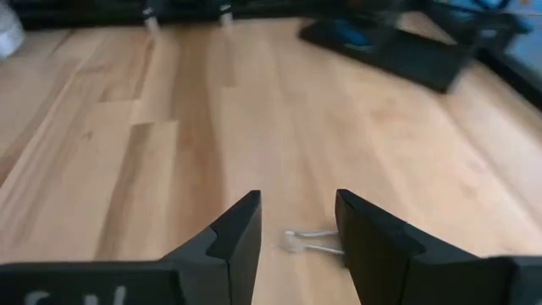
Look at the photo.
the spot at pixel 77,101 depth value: 11.2 in.
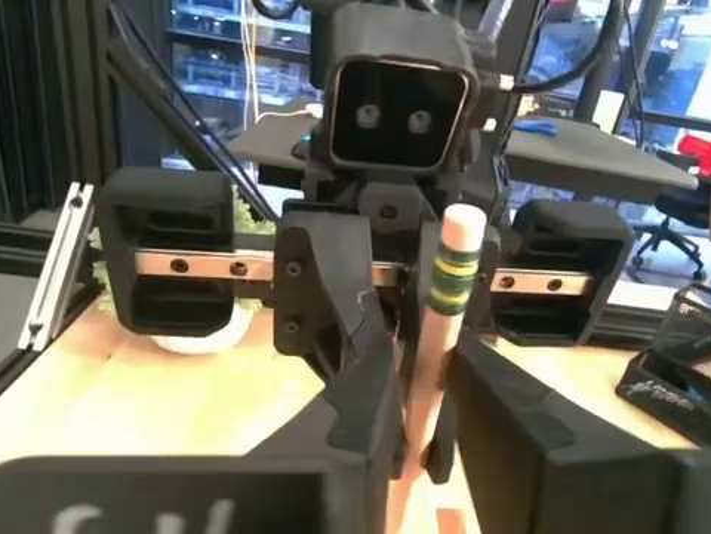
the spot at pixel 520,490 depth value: 2.5 in.
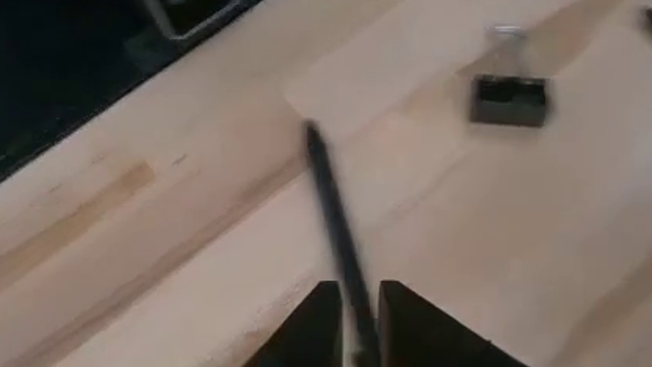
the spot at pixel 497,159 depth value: 8.8 in.
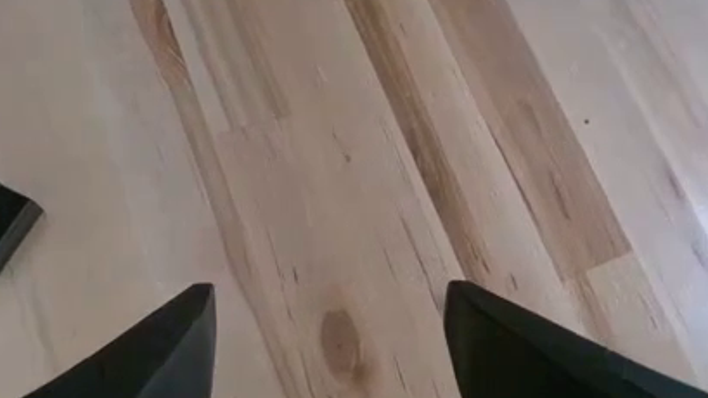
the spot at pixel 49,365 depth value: 8.0 in.
